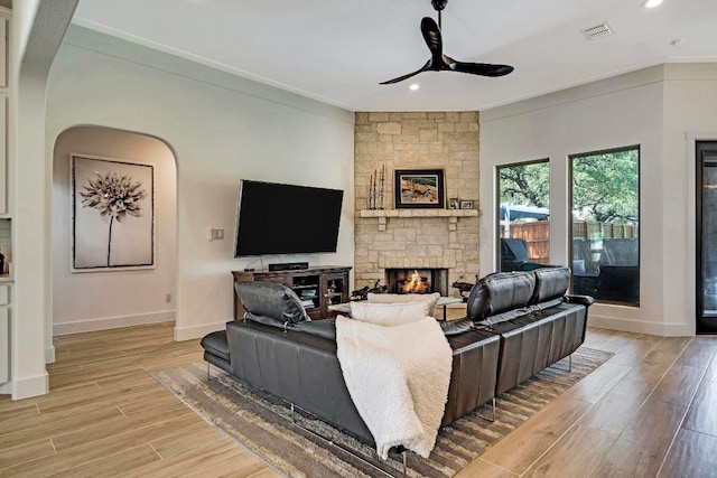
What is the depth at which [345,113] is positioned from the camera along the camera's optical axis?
21.8 ft

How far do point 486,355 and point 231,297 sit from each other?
3606 mm

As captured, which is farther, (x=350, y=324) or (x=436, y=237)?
(x=436, y=237)

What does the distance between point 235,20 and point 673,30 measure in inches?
169

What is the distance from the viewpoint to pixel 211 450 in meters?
2.32

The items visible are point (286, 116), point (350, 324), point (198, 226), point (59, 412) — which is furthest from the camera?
point (286, 116)

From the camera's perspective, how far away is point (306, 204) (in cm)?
575

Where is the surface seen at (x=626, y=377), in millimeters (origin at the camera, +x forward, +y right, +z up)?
(3473, 2230, -1154)

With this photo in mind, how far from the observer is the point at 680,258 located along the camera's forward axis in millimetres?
4949

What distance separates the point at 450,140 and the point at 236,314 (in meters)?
4.25

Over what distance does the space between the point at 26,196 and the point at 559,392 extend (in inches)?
167

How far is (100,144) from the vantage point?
5359mm

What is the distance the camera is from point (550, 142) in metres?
5.98

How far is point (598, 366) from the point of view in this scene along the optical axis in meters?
3.76

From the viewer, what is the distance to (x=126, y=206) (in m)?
5.55

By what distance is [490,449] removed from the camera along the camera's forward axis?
2307 millimetres

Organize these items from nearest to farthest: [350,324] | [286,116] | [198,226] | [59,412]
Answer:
[350,324] → [59,412] → [198,226] → [286,116]

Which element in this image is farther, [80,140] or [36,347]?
[80,140]

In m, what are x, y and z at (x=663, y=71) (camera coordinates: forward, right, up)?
(4.95, 3.62, 1.99)

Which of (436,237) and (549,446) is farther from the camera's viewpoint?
(436,237)

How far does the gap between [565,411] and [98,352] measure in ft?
14.1

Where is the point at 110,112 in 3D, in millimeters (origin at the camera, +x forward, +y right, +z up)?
(4254, -2526, 1289)

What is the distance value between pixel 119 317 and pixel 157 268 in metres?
0.79
